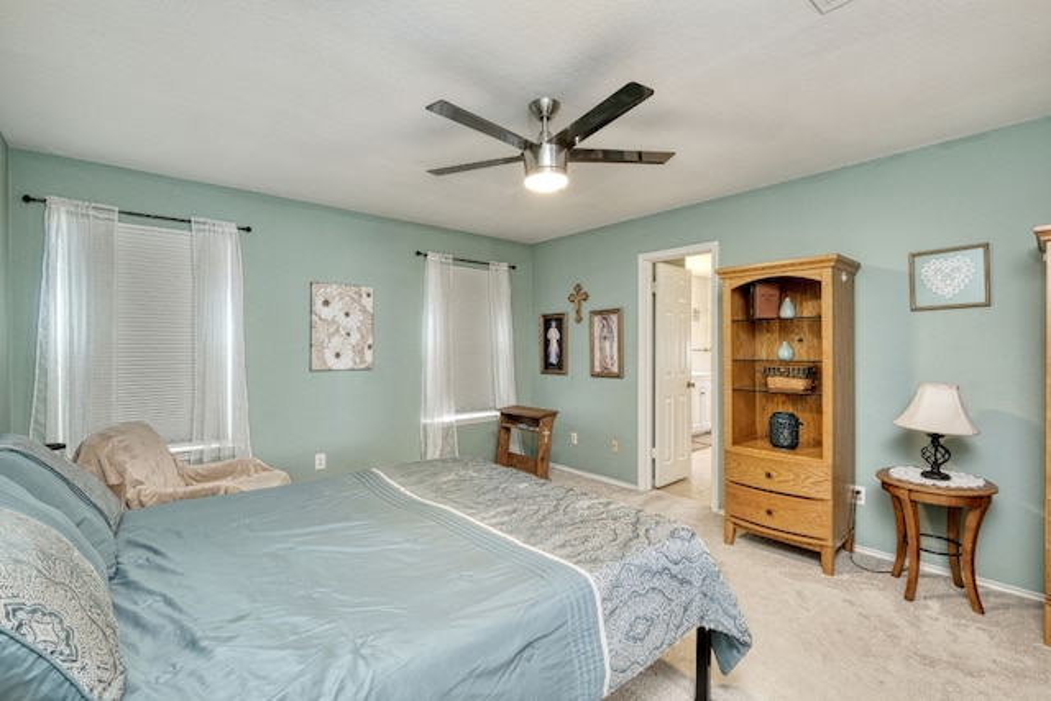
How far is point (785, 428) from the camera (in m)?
3.14
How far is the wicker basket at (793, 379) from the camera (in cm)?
325.4
